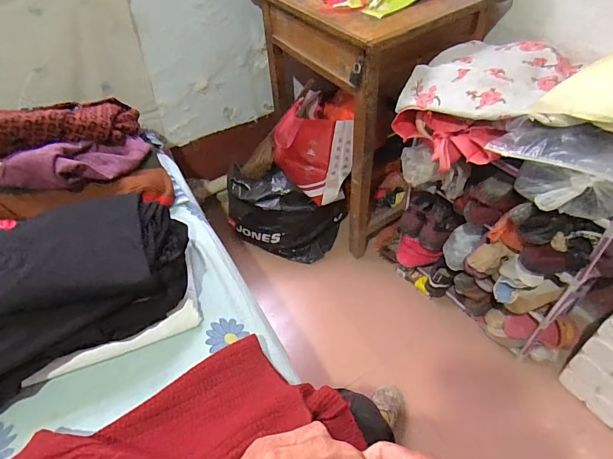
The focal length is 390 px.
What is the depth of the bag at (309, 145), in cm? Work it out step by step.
Edge pixels: (305, 98), (305, 194)
Physical size ≈ 30.0 cm
Apparent size = 194 - 98 = 96 px
Depth = focal length × physical size / apparent size = 390 × 30.0 / 96 = 121.9 cm
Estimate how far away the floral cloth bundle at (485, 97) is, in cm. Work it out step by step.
Edge pixels: (555, 47), (440, 171)
Physical size ≈ 36.7 cm
Apparent size = √((555 - 440)² + (171 - 47)²) = 169 px
Depth = focal length × physical size / apparent size = 390 × 36.7 / 169 = 84.7 cm
